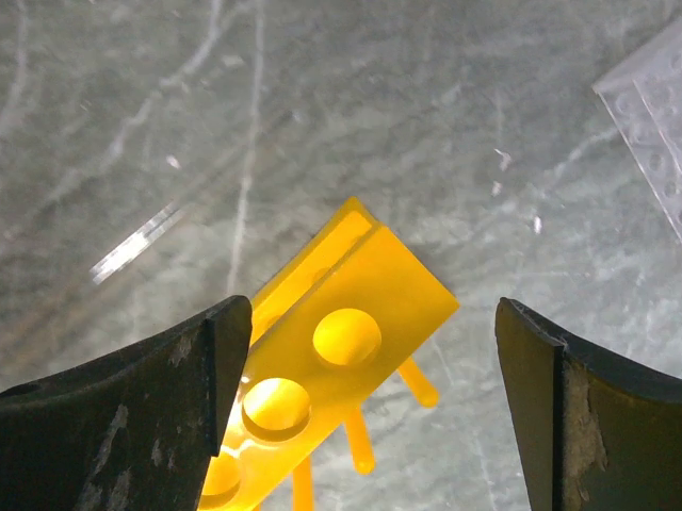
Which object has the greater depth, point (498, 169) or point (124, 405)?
point (498, 169)
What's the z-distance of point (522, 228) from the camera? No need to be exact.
24 cm
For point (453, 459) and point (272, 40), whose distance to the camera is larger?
point (453, 459)
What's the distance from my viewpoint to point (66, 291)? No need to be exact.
23 cm
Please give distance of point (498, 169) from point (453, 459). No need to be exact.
17 cm
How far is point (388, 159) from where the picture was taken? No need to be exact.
23 cm
